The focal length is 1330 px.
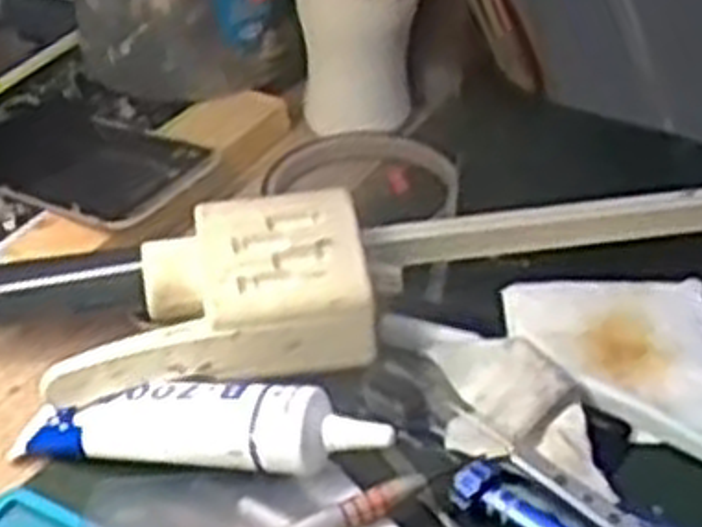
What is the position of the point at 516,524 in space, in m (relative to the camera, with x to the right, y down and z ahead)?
(0.054, 0.085, 0.438)

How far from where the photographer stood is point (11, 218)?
578 millimetres

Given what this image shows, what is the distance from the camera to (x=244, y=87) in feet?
2.125

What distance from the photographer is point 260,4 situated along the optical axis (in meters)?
0.631

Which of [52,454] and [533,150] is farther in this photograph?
[533,150]

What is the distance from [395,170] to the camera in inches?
24.21

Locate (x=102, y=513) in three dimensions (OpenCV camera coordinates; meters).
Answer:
(-0.085, 0.086, 0.449)

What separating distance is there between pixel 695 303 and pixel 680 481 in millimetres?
91

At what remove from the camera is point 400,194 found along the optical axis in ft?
1.976

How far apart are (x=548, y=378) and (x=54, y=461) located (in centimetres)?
17.7

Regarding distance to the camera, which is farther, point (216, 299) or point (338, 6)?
point (338, 6)

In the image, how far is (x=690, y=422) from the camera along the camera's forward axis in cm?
48.3

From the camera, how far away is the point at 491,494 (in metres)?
0.448

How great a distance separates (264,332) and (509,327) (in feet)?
0.339

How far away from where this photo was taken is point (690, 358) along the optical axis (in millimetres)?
510

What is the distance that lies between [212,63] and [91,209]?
11.2 centimetres

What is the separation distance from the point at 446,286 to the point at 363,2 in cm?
14.0

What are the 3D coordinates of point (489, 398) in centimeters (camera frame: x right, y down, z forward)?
(4.9, 4.8, 48.0)

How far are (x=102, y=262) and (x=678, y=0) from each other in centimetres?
90.8

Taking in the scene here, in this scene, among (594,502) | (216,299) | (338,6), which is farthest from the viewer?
(338,6)

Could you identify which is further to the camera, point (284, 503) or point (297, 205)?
point (297, 205)

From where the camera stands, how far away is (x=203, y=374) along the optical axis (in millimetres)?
480

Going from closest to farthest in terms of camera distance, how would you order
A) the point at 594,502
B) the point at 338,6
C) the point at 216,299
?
the point at 594,502, the point at 216,299, the point at 338,6
